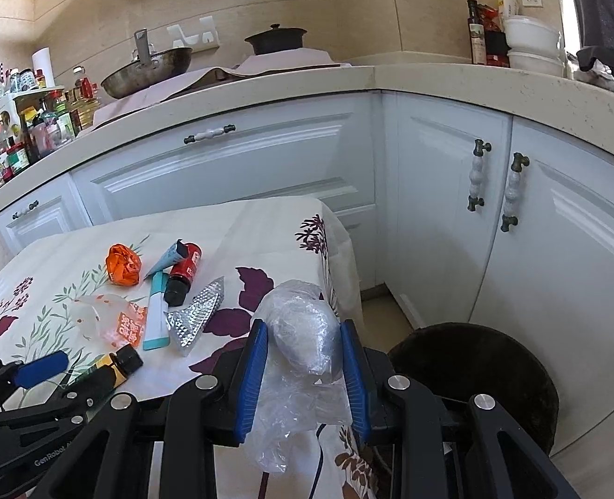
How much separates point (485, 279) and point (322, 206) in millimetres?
324

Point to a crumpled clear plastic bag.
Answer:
[289,422]

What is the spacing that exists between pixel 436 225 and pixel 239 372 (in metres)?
0.575

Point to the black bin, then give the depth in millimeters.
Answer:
(475, 376), 373 millimeters

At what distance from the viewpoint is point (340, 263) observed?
45.7 centimetres

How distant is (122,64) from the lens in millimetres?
806

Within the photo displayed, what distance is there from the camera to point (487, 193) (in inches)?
15.17

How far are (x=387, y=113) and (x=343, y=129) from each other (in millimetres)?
119

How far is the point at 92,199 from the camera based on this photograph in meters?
0.580

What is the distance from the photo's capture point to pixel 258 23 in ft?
2.852

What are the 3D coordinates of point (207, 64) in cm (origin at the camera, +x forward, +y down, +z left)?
(91.5, -73.6, 39.2)

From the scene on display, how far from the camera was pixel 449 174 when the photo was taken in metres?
0.475

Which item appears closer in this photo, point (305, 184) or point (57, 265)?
point (57, 265)

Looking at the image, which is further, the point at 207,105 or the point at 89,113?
the point at 89,113

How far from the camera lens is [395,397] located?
0.231 feet

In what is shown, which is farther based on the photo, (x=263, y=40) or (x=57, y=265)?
(x=263, y=40)

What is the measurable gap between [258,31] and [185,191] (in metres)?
0.775

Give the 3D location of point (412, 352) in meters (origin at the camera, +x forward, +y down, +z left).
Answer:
(0.378, 0.149, -0.153)

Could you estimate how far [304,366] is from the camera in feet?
0.330
